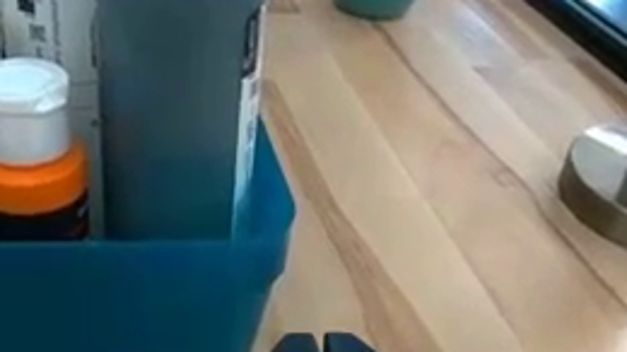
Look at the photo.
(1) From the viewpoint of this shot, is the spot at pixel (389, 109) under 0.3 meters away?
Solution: No.
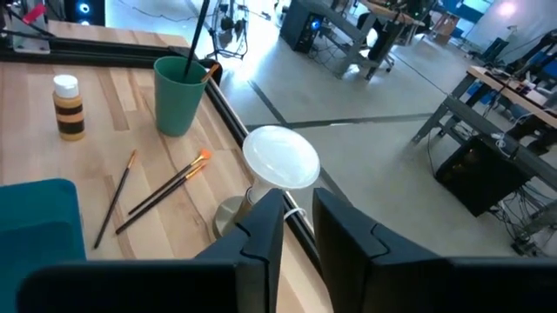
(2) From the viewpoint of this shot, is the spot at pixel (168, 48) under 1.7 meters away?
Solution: Yes.
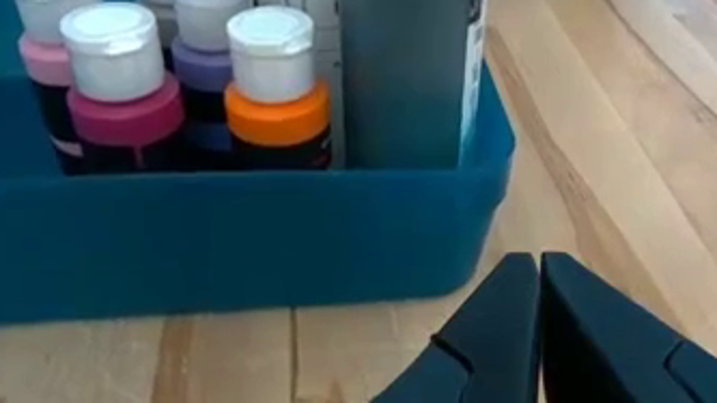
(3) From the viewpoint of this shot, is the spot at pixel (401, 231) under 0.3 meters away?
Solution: Yes.
